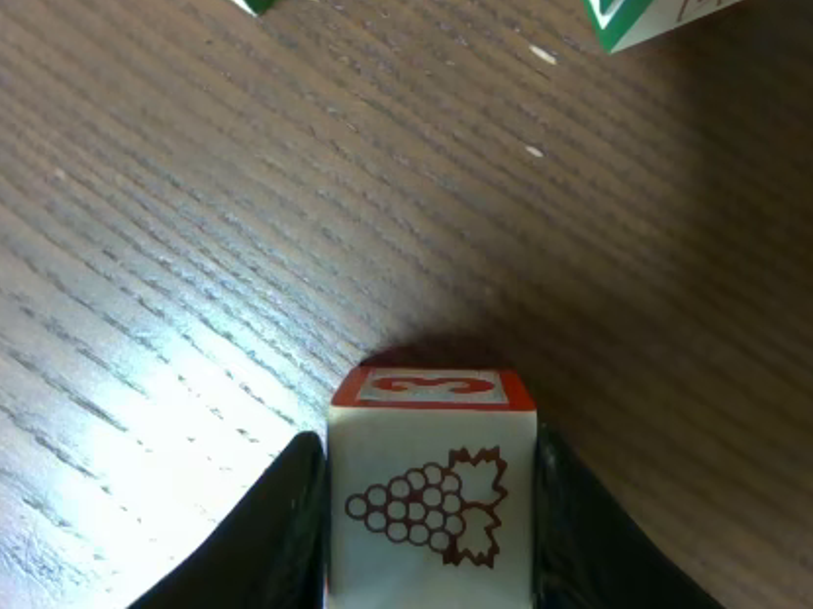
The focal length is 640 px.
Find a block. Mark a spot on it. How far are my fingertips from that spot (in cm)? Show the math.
Where the fingertips would meet: at (416, 486), depth ≈ 9.5 cm
Block: at (430, 425), depth ≈ 8.6 cm
Ahead = object depth − fingertip depth = 8.6 − 9.5 = -0.9 cm
Right of the fingertips ≈ 0.2 cm
Down from the fingertips ≈ -1.2 cm
Straight-line distance = √(ahead² + right² + down²) = √((-0.9)² + 0.2² + (-1.2)²) = 1.5 cm
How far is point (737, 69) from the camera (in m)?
0.116
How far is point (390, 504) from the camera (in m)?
0.085
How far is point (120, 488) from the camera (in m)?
0.121
